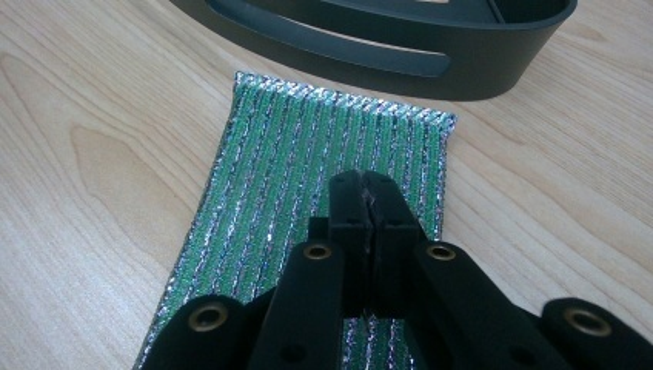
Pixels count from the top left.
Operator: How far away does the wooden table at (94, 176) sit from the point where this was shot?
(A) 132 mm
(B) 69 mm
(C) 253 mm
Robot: A
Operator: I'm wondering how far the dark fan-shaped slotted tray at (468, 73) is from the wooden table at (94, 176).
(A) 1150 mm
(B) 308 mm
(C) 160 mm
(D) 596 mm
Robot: C
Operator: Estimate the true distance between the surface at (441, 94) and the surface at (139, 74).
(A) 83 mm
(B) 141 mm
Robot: B
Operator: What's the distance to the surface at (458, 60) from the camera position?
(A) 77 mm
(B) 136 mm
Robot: B
